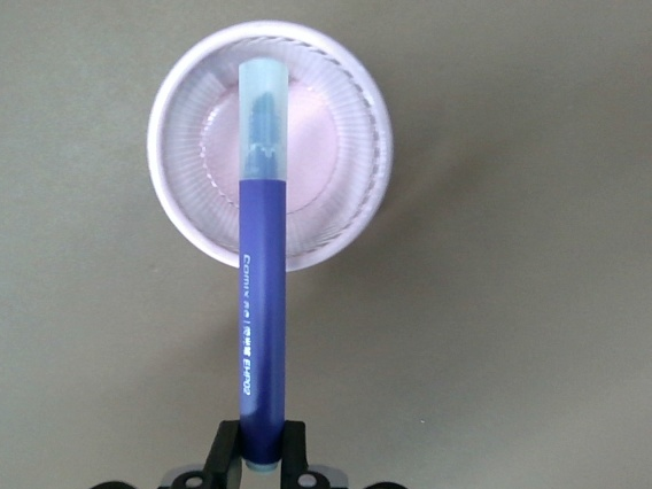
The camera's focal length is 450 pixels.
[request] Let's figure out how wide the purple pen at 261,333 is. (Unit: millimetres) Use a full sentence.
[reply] Edge to edge, the purple pen at 261,333 spans 15 millimetres.
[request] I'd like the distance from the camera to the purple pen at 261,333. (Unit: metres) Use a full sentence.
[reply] In this image, the depth of the purple pen at 261,333 is roughly 0.141 metres.
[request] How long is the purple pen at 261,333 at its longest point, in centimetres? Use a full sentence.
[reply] The physical length of the purple pen at 261,333 comes to roughly 13.0 centimetres.
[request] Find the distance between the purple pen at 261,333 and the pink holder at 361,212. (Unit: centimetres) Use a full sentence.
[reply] Measured point to point, the purple pen at 261,333 and the pink holder at 361,212 are 6.7 centimetres apart.
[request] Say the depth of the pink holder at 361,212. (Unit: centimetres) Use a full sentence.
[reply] The distance from the camera to the pink holder at 361,212 is 17.6 centimetres.
